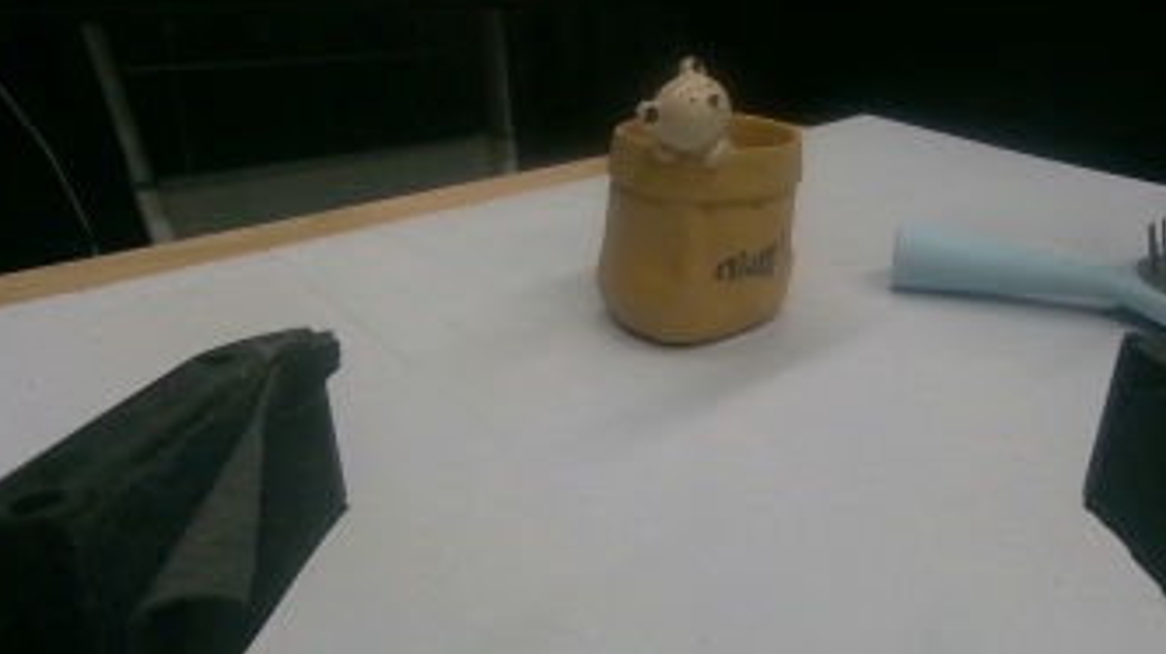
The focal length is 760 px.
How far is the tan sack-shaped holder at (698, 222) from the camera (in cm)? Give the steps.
Actual size: about 7.2 cm
Opposite edges: (608, 221), (789, 236)
Apparent size = sqrt((789 - 608)^2 + (236 - 221)^2) = 182 px
Distance = focal length * actual size / apparent size = 760 * 7.2 / 182 = 30.1 cm
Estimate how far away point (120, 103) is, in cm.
129.2
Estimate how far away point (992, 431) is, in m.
0.27
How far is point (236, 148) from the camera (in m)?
1.49
